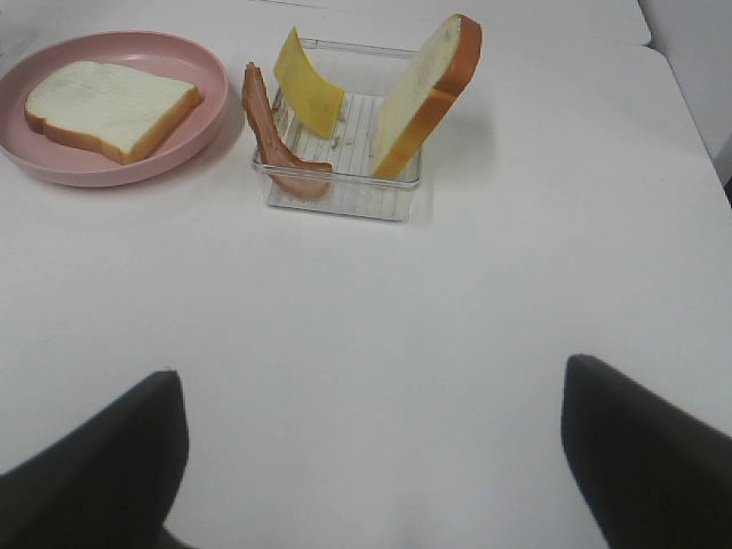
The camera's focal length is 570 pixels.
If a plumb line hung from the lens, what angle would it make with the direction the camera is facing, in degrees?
37°.

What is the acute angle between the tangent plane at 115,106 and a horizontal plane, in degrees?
1°.

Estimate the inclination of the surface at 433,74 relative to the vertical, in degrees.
28°.

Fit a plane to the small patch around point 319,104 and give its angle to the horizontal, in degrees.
43°.

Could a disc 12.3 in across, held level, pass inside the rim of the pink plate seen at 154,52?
Nope.

